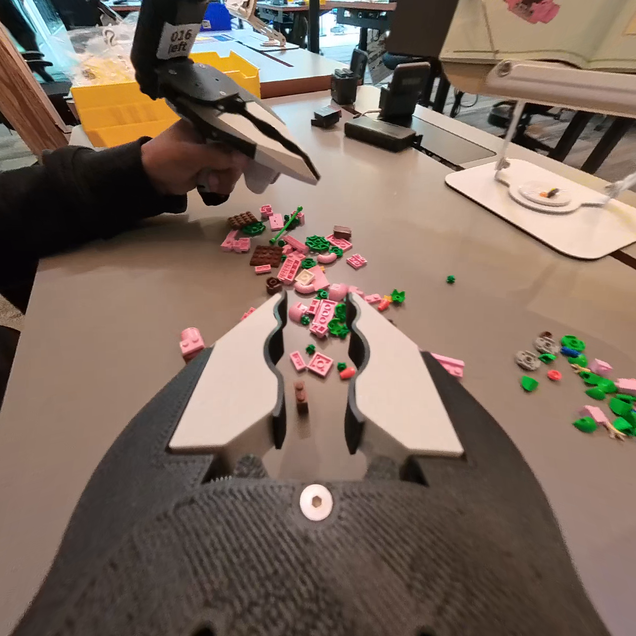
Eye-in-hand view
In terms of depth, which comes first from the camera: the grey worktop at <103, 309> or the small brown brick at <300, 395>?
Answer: small brown brick
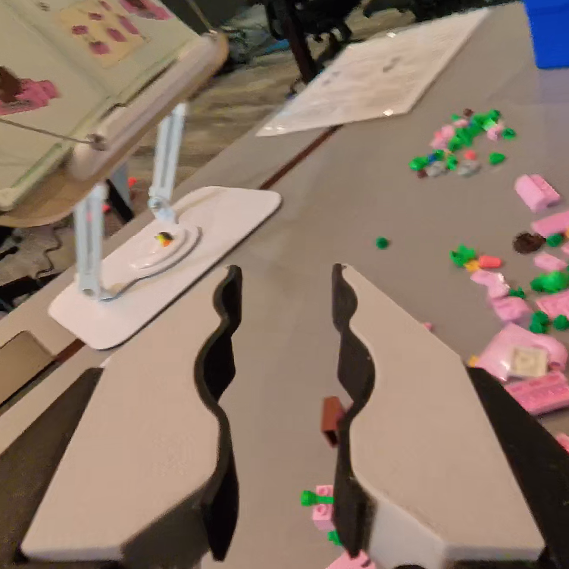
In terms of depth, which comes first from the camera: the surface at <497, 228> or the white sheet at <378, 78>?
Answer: surface at <497, 228>
